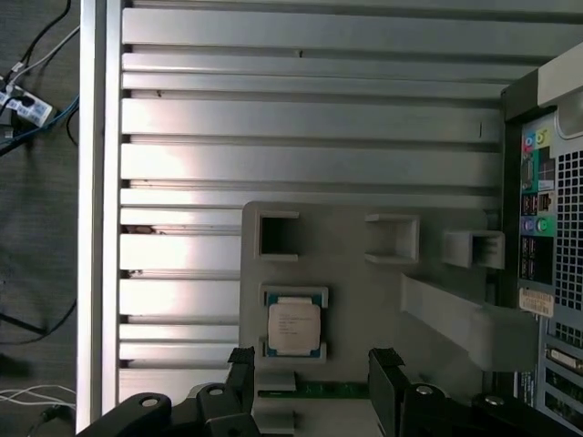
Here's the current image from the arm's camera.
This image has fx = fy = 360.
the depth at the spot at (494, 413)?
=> 9.4 centimetres
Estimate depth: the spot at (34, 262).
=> 110.8 centimetres
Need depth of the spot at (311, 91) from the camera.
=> 31.7 centimetres
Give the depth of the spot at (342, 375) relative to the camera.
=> 31.4 centimetres
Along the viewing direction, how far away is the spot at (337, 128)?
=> 31.8 centimetres
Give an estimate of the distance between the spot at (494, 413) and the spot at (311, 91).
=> 28.0 centimetres
